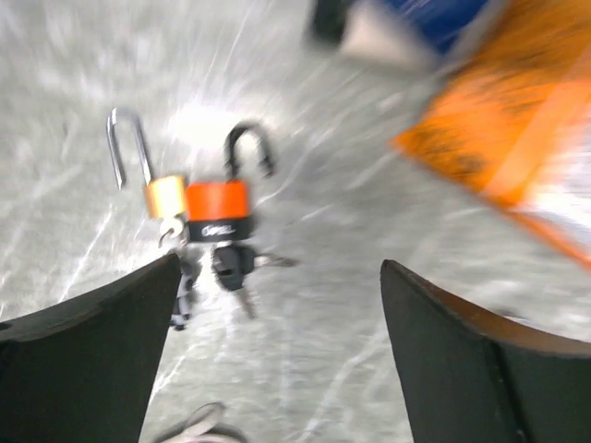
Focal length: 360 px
Question: How far do the arm's fingertips sit from the black shackle?
[1] 10.4 inches [2] 5.4 inches
Answer: [2]

Question: From the fingertips, how far forward (along the gripper axis) is the orange padlock?
[1] 1.8 inches [2] 3.5 inches
Answer: [2]

Question: how much do we shift the wrist sideways to center the fingers on the orange padlock
[1] 1.9 inches to the left [2] 1.9 inches to the right
Answer: [1]

